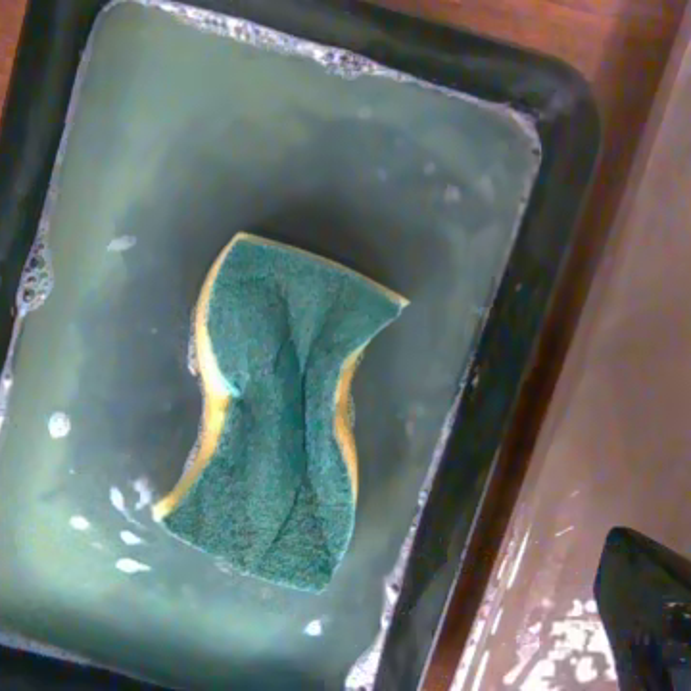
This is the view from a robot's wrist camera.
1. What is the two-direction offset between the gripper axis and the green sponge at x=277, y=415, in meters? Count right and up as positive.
-0.006, -0.045
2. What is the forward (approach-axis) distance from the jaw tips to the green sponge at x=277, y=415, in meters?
0.114
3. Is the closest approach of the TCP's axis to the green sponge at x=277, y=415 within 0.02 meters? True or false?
False
